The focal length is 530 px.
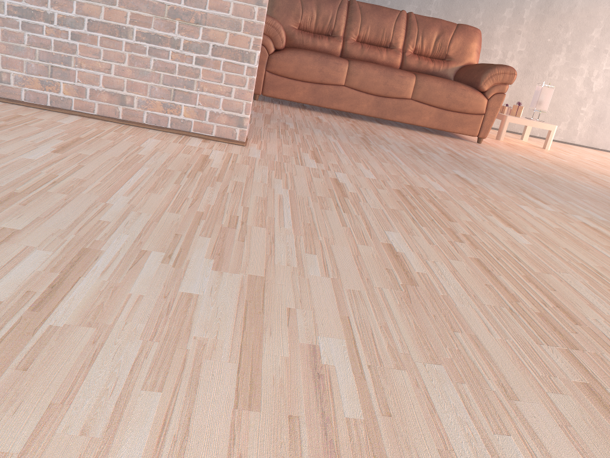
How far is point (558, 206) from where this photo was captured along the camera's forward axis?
2568mm

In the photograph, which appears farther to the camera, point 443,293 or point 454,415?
point 443,293

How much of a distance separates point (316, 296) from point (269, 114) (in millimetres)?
2682

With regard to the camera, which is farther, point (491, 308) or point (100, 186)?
point (100, 186)

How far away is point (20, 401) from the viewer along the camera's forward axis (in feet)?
2.19

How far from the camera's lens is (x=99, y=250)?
1.11m

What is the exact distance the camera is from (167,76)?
2.32m

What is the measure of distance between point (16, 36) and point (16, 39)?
0.5 inches

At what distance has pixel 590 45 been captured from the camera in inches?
234

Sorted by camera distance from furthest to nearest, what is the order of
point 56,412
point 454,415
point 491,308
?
point 491,308 → point 454,415 → point 56,412

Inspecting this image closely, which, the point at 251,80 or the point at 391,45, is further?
the point at 391,45

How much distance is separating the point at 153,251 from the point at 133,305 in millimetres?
242

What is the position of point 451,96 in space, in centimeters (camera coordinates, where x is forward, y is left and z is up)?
(429, -119, 107)

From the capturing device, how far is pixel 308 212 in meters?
1.67

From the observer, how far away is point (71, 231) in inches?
46.5

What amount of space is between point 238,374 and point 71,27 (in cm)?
199

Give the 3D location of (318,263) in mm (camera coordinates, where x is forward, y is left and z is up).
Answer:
(1286, -33, -83)

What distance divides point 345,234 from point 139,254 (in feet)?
2.04

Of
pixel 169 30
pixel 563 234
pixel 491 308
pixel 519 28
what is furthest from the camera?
pixel 519 28

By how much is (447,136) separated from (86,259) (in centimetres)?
394

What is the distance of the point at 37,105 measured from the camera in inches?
91.7

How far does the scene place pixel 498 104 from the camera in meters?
4.36

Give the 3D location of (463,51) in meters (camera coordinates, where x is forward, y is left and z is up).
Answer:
(4.88, -1.46, 1.64)
